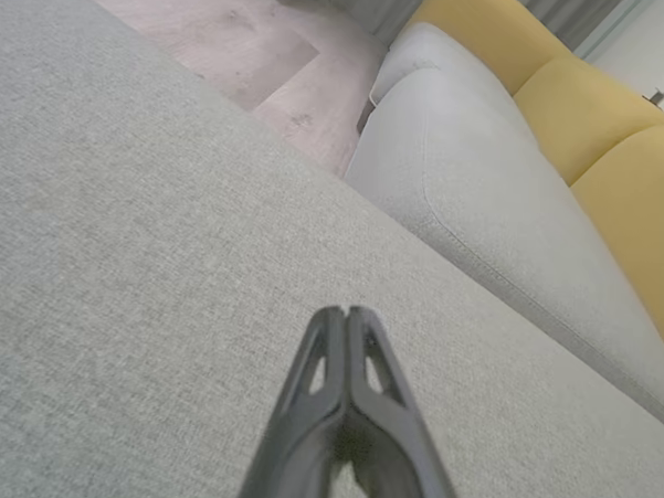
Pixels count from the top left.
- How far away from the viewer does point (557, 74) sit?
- Point (557, 74) sits about 2359 millimetres away.
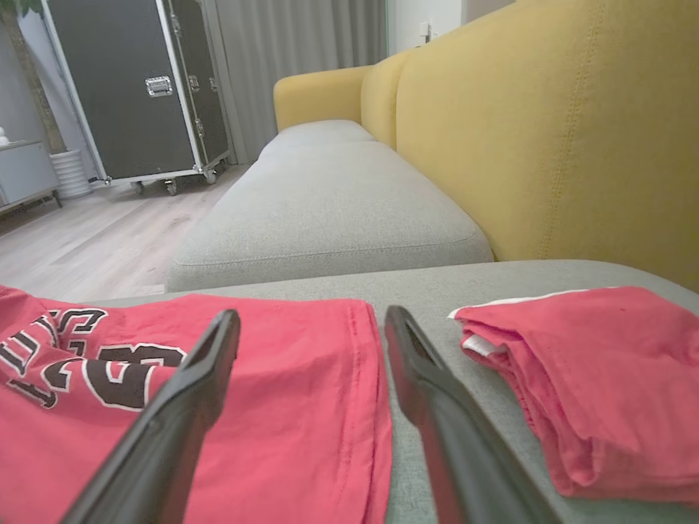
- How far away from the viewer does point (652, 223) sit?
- Point (652, 223) sits about 525 millimetres away.
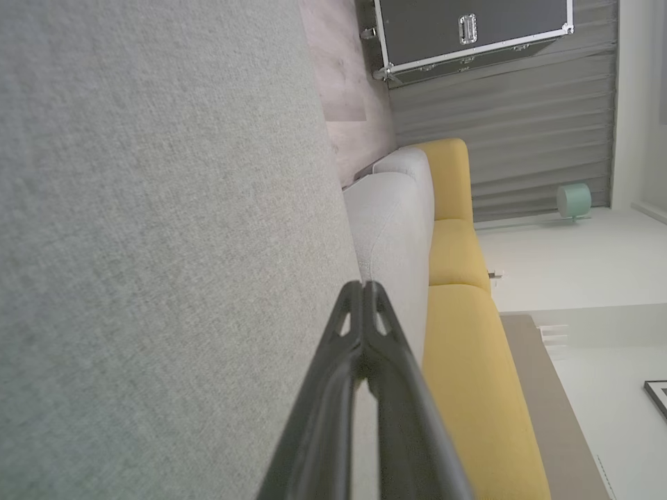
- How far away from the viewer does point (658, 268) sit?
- Point (658, 268) sits about 1961 millimetres away.
